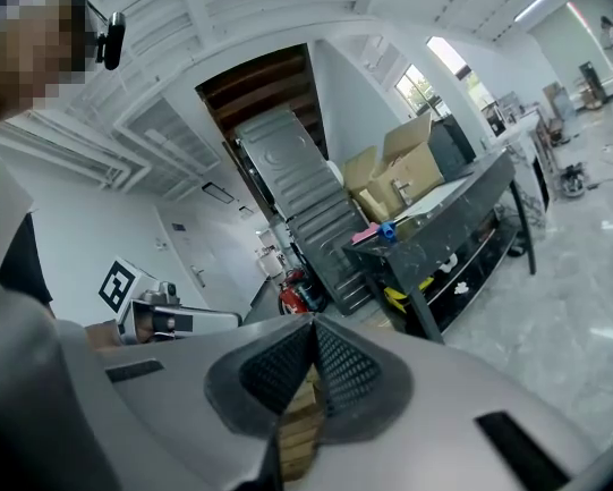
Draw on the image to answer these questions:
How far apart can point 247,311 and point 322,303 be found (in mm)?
1874

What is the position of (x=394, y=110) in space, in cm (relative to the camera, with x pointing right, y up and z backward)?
(77.2, 117.3, -113.1)

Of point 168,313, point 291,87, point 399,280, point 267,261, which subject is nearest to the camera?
point 168,313

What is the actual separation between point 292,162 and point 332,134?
151.9 centimetres

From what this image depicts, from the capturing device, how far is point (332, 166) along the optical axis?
1.19 m

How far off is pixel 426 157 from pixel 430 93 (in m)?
5.68

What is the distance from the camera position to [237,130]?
3.512ft

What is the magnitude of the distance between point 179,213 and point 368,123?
297.1cm

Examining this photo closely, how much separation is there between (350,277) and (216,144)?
2258 mm

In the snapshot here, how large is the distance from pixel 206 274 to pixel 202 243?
2.142ft

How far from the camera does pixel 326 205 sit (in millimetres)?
1169

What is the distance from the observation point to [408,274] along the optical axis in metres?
0.46

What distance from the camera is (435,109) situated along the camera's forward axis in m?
3.71

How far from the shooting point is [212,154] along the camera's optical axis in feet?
7.18

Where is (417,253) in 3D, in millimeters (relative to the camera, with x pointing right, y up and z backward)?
(331, -28, -456)

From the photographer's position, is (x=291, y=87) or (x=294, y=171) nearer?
(x=294, y=171)

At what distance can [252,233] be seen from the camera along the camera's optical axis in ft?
14.74

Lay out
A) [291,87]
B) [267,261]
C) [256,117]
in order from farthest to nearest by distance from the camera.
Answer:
[267,261], [291,87], [256,117]

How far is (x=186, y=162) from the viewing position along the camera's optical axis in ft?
6.00

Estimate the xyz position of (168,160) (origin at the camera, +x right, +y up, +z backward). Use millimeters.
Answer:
(-1586, 937, -1506)

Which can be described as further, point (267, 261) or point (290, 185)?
point (267, 261)

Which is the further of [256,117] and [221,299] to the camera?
[221,299]

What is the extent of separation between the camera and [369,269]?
664 millimetres
